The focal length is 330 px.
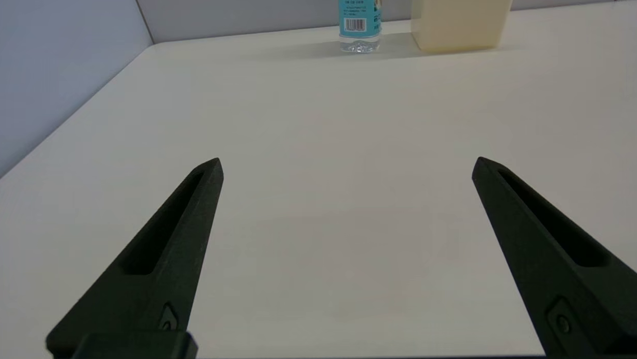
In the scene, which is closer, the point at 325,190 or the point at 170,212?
the point at 170,212

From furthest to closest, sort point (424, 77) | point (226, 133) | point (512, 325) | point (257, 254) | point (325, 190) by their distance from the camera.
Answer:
point (424, 77), point (226, 133), point (325, 190), point (257, 254), point (512, 325)

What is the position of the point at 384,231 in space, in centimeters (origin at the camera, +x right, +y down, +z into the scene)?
(4.6, 3.6, 23.2)

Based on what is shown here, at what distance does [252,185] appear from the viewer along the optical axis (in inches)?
11.22

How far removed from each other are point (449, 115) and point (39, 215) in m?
0.385

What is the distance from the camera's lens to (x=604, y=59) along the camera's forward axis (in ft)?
1.306

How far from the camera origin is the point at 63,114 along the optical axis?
41.1cm

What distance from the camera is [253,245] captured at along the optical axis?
9.25 inches

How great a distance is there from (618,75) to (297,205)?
0.395 m

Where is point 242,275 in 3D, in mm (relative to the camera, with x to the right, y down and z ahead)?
(-50, 63, 217)

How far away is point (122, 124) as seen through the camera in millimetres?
392

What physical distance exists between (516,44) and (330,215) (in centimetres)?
40.3

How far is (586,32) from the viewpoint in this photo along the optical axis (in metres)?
0.465

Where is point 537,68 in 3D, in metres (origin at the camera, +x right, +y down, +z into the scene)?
(0.267, -0.135, 0.397)

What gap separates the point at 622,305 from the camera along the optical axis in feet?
0.202

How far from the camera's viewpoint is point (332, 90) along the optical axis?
0.404m

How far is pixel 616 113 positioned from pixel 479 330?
28.3cm

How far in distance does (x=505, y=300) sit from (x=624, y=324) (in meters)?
0.143

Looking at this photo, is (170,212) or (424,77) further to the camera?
(424,77)

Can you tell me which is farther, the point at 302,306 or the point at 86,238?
the point at 86,238

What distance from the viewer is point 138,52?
566 mm

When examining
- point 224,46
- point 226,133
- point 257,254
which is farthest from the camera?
point 224,46

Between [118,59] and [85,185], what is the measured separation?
295 millimetres
